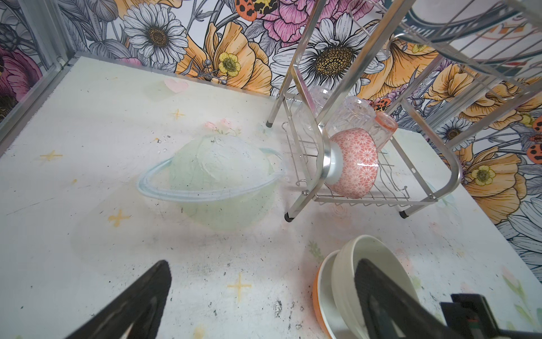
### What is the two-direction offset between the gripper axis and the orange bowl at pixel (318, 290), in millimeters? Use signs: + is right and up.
(73, -163)

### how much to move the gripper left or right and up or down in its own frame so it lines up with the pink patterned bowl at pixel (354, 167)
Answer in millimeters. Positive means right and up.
(140, -46)

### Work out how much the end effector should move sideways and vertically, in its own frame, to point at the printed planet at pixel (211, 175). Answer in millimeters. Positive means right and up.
(-92, -85)

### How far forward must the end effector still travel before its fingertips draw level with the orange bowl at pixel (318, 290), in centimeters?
9.1

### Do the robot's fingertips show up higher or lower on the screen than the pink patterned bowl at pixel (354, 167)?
lower

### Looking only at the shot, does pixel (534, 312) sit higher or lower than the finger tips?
lower

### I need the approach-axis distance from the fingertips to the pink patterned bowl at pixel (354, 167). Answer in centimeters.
19.0

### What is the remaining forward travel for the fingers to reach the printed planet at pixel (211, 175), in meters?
0.237

